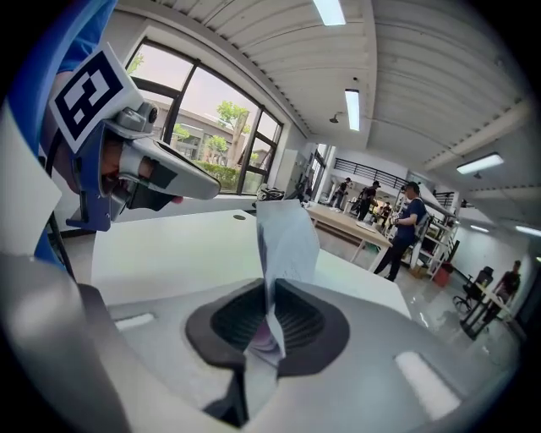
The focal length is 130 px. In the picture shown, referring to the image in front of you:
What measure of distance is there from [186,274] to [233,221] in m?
0.319

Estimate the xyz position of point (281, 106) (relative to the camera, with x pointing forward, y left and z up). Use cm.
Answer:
(245.6, -21.9, 259.1)

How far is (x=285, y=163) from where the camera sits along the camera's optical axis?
3281 mm

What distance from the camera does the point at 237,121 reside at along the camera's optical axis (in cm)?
227.9

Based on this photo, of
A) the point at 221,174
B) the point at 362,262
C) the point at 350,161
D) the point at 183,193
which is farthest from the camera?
the point at 350,161

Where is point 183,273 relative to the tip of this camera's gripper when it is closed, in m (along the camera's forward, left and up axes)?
(0.104, 0.166, -0.059)

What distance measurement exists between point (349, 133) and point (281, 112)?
1.995 metres

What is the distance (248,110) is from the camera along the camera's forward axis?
2.289 meters

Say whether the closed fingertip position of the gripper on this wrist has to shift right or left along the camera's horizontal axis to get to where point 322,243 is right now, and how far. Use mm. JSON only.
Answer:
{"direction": "right", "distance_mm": 1088}

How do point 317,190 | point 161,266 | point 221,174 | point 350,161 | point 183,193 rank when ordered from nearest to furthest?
point 183,193
point 161,266
point 221,174
point 350,161
point 317,190

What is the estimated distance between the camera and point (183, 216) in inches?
16.66

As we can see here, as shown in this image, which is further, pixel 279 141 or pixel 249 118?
pixel 279 141

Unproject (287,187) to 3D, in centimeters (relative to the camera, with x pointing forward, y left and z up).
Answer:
(337.4, -43.4, 79.6)

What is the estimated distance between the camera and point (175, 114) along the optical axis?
128.0 cm

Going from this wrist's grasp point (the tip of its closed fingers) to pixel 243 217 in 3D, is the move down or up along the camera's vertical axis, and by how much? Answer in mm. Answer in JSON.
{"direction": "up", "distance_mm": 48}

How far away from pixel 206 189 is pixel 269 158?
3666mm

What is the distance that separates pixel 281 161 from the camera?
333.2 centimetres

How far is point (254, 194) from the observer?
359.3 cm

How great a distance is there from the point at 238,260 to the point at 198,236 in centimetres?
15.0

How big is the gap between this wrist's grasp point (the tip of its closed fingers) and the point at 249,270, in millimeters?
191

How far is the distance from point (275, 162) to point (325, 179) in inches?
125.06

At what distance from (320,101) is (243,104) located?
164.5 centimetres

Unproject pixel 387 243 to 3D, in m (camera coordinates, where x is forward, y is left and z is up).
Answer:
(1.003, -1.158, -0.264)

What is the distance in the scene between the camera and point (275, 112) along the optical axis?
2.595 m

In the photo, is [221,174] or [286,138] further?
[286,138]

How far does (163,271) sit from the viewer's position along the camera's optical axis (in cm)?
19.3

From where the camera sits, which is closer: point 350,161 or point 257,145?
point 257,145
